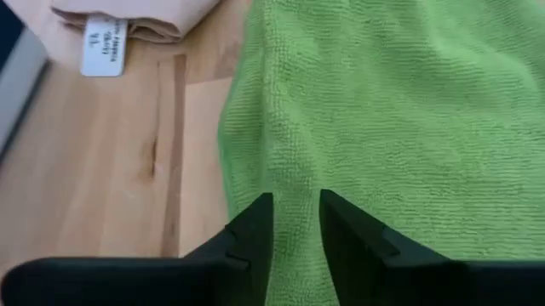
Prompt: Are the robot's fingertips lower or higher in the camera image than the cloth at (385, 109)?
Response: lower

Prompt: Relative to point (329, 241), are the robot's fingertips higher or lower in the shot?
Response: higher

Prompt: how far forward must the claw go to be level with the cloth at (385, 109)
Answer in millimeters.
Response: 59

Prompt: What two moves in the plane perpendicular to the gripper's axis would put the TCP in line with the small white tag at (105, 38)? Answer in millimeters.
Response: left: 141 / up: 69

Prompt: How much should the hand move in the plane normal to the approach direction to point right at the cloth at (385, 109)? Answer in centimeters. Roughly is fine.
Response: right: 5 / up: 3

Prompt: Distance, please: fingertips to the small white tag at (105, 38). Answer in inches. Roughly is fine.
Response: 8

